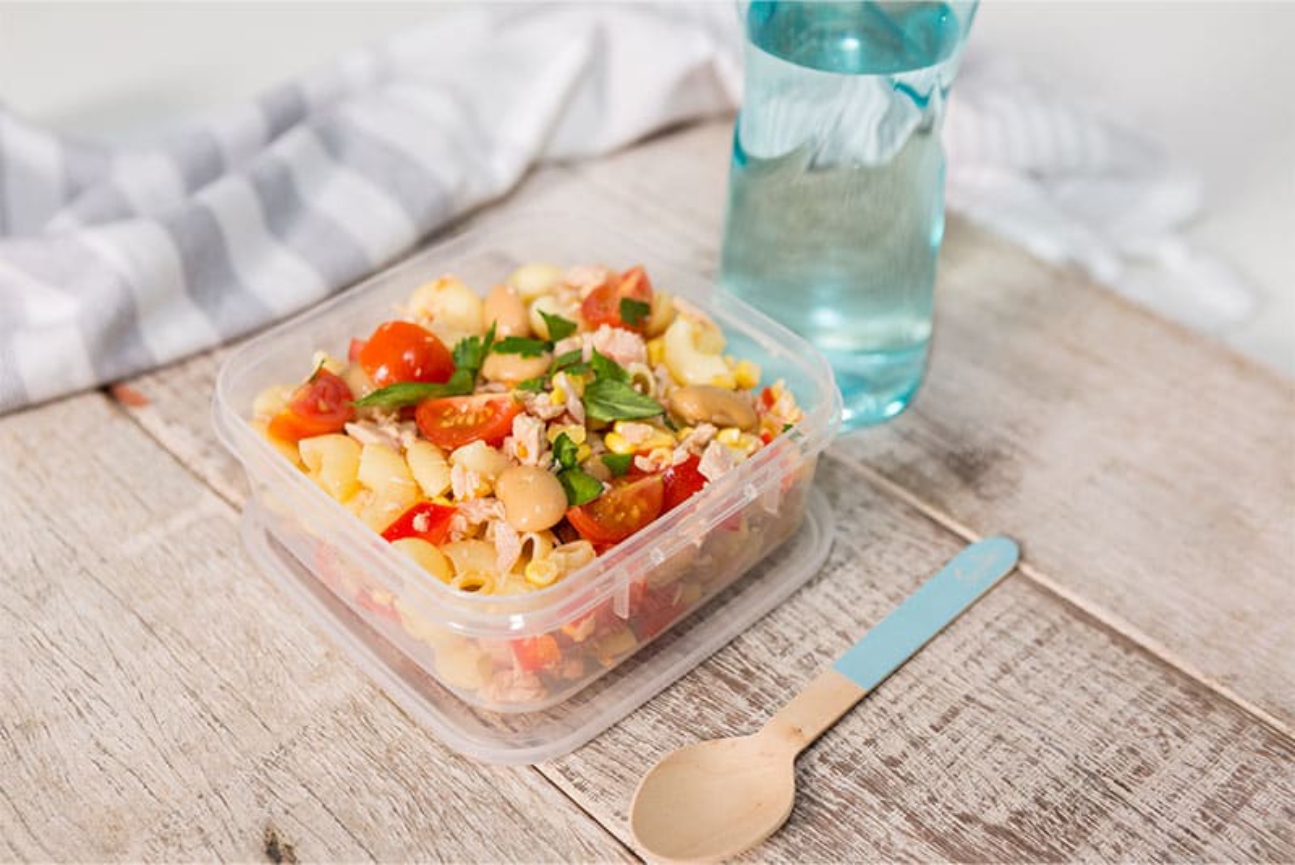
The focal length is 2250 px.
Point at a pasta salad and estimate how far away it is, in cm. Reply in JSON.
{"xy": [525, 420], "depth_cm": 60.8}
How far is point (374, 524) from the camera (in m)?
0.59
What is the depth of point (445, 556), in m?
0.59
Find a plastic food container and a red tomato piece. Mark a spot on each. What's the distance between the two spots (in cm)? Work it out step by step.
Plastic food container: at (583, 608), depth ~ 57.6 cm
Red tomato piece: at (467, 418), depth ~ 62.0 cm
Gap across the image ~ 5.9 cm
Depth gap = 62.0 - 57.6 = 4.4 cm
Straight-line distance = sqrt(gap across the image**2 + depth gap**2) = sqrt(5.9**2 + 4.4**2) = 7.4 cm
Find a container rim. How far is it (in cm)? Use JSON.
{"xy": [606, 564], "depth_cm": 58.0}
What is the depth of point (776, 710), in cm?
60.5
